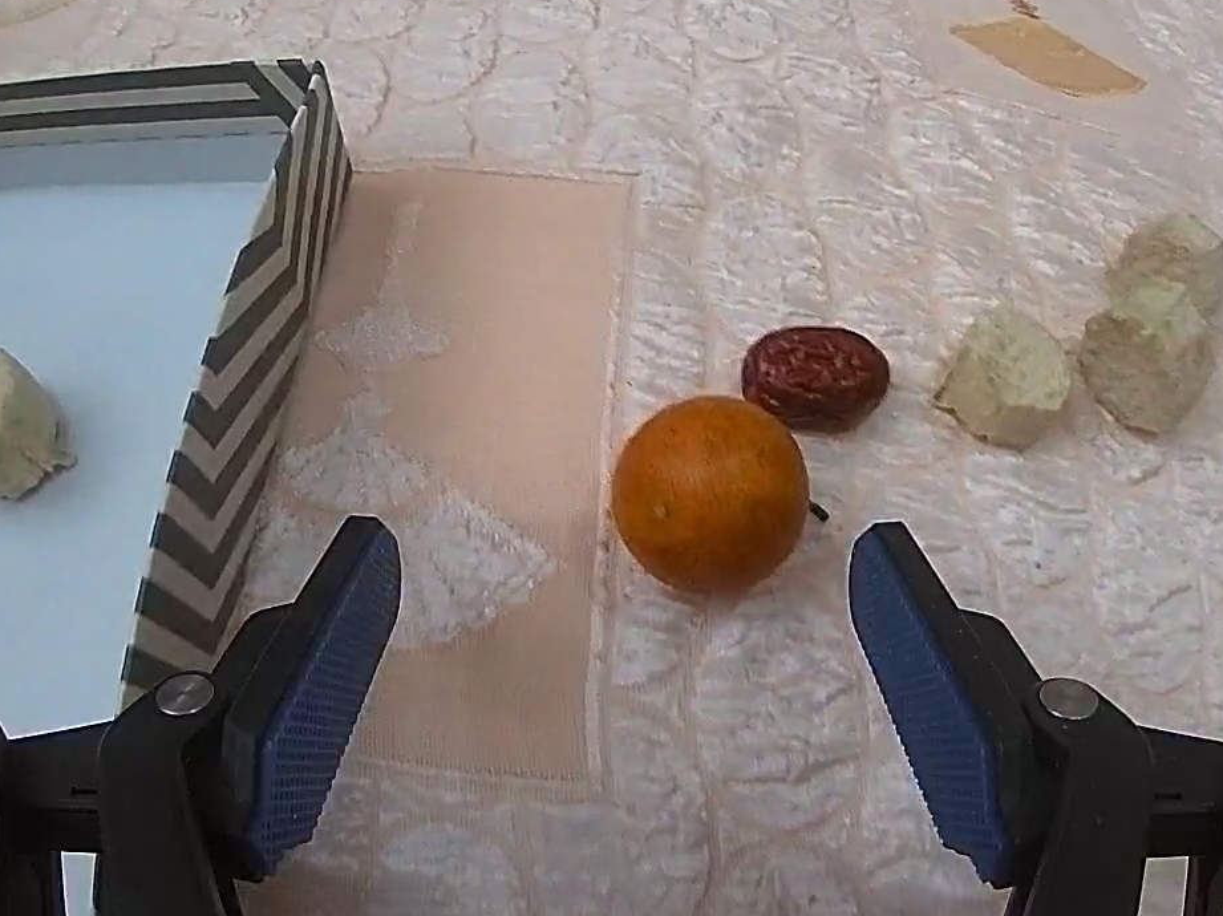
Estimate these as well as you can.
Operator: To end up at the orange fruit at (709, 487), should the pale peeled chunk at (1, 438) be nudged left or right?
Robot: right
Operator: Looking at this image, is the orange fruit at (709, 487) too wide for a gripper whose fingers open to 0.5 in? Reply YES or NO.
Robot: YES
